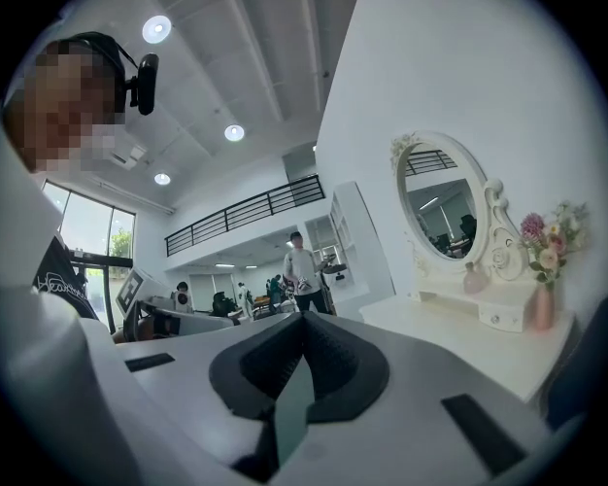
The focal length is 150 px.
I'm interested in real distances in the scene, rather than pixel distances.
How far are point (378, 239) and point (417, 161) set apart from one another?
0.890m

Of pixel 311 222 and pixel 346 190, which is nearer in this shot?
pixel 346 190

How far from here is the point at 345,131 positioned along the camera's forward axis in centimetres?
122.3

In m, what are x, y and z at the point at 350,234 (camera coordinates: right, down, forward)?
(0.471, -0.084, 1.463)

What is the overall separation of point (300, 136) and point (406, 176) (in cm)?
476.9

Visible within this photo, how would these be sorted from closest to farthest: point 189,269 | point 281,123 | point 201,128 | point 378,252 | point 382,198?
point 382,198 → point 378,252 → point 201,128 → point 281,123 → point 189,269

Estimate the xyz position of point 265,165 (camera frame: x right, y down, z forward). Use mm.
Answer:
(-1249, -2524, 4392)

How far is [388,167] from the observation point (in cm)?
79.0

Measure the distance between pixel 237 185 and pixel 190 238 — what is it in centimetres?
235.9

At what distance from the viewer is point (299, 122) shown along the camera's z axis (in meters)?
3.983

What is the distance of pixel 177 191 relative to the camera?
440.2 cm

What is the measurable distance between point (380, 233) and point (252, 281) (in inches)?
197.06

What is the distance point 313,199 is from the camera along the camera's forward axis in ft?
12.865

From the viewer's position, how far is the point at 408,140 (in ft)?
1.705

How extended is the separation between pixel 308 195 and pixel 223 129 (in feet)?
10.713

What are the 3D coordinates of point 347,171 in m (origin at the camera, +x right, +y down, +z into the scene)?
(0.524, -0.864, 1.642)

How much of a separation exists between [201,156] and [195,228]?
2417 millimetres

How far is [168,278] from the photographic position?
4.171 metres

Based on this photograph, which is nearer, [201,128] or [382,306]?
[382,306]

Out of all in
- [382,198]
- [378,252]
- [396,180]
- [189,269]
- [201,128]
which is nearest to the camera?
[396,180]

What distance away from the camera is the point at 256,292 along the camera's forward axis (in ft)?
16.901

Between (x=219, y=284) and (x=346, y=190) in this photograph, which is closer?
(x=346, y=190)

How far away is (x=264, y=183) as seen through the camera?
4.218 m
